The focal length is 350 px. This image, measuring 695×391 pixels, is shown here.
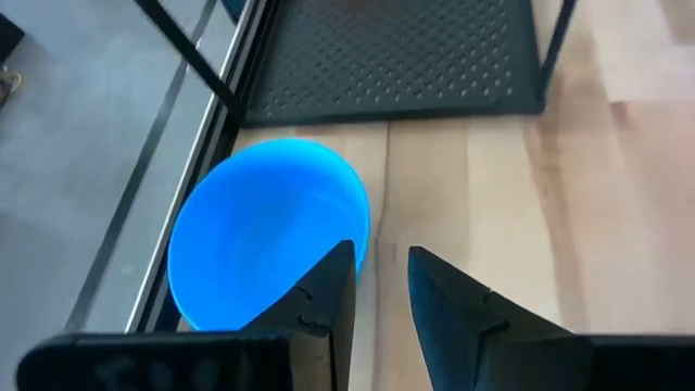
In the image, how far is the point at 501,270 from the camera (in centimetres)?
19.8

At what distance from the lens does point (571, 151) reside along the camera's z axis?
21.8cm

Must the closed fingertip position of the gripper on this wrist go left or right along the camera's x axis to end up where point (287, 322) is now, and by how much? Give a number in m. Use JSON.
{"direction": "left", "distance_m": 0.021}

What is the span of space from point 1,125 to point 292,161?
103.68 inches

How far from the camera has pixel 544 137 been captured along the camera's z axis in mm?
227

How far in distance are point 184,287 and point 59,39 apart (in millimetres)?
2910

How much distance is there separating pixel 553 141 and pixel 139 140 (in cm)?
181.1

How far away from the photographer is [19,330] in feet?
4.333

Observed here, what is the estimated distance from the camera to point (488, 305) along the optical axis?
68 mm

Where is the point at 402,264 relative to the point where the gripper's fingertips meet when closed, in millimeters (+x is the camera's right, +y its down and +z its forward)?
(21, 21, 104)

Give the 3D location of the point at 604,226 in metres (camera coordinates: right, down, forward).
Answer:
(0.142, 0.015, 0.194)

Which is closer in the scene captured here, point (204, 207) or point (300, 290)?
point (300, 290)

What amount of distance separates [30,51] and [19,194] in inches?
47.12

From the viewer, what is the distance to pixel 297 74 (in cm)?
30.7

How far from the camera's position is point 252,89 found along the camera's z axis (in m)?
0.311

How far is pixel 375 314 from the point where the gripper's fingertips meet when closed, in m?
0.107

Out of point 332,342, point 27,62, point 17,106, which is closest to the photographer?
point 332,342

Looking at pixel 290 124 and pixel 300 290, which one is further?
pixel 290 124

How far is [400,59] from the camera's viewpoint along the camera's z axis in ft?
0.934

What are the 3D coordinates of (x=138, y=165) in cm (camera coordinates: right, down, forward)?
(-94.7, -14.8, 155.9)

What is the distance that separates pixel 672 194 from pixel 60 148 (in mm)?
2281

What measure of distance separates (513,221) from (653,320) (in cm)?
7.9

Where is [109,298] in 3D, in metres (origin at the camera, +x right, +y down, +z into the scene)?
(-0.891, 0.367, 1.285)

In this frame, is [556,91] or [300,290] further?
[556,91]

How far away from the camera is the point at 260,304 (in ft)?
0.727

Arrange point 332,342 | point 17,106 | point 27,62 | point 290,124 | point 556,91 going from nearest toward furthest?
point 332,342 → point 556,91 → point 290,124 → point 17,106 → point 27,62

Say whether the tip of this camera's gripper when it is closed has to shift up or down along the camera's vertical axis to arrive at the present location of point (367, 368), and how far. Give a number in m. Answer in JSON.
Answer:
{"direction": "down", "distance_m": 0.075}
